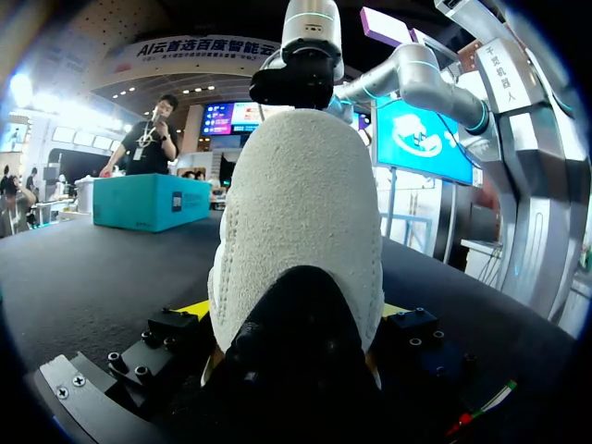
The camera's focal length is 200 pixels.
### does point (206,156) exceed 1300 centimeters in distance from the camera
No.

### does point (273,173) exceed 9 centimeters in distance from the camera
No.

### does point (326,94) exceed 9.7 centimeters in distance from the camera
Yes.

### does point (158,205) exceed 60 centimeters in distance from the camera
No.

### does point (206,107) exceed 1000 centimeters in distance from the camera
No.

### does point (240,119) exceed 1100 centimeters in distance from the camera
No.

### Depth to point (218,304), please. Report lengths in centimetres.
6.4

### Point (206,107) to point (326,94), how far? Report lengths in centimetres.
796.4

